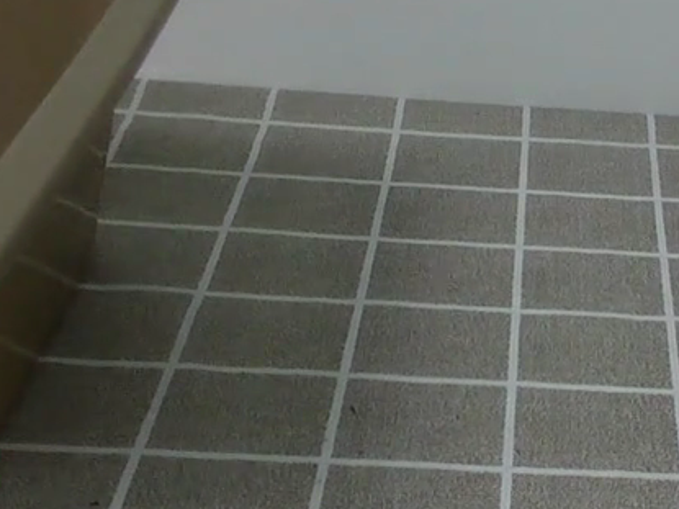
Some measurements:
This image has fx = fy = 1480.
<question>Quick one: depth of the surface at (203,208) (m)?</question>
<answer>The surface at (203,208) sits about 0.522m away.</answer>
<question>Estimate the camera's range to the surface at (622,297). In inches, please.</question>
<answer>The depth is 18.5in.</answer>
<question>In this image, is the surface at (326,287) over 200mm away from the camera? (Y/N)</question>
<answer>Y</answer>
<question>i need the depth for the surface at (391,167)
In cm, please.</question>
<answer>54.8cm or so.</answer>
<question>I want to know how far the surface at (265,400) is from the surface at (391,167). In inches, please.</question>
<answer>I'd say 5.8in.</answer>
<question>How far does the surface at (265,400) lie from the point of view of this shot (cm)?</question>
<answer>The camera is 42.7cm from the surface at (265,400).</answer>
